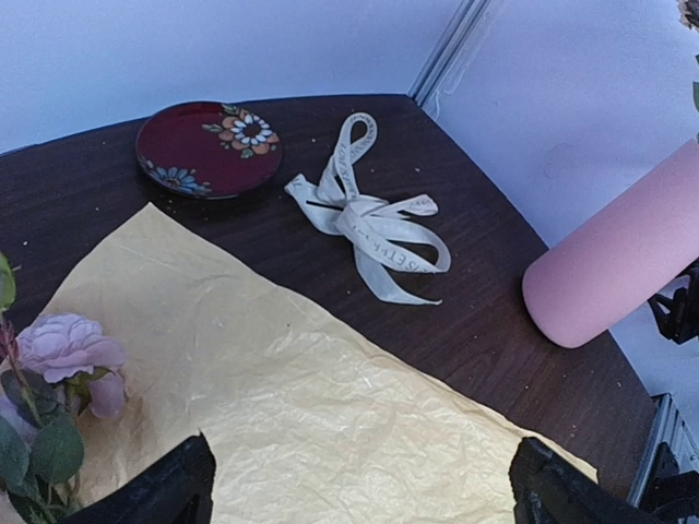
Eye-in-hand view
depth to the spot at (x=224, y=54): 14.3 inches
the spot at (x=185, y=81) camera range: 14.1 inches
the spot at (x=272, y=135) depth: 15.1 inches
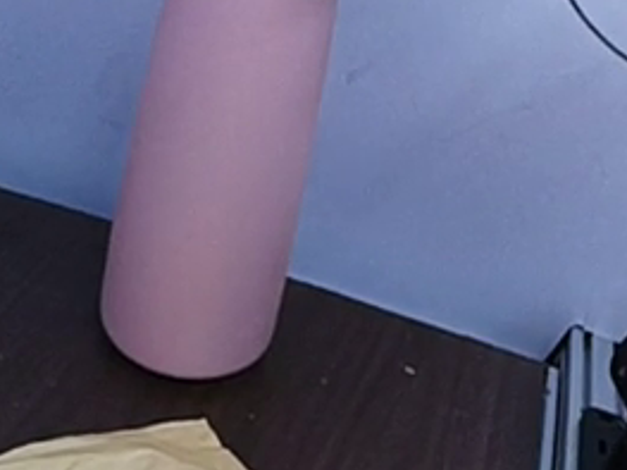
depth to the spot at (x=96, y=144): 28.9 inches
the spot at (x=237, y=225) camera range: 18.2 inches
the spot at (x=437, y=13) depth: 23.8 inches
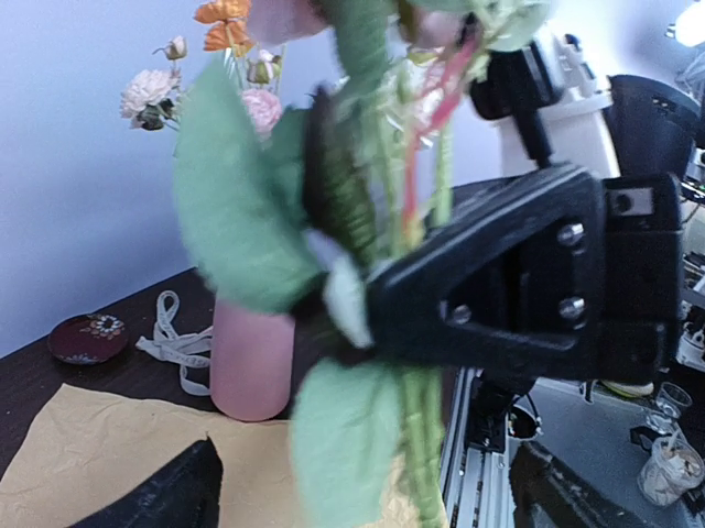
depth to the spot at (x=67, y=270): 21.4 inches
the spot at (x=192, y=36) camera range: 25.1 inches
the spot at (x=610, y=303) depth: 3.9 inches
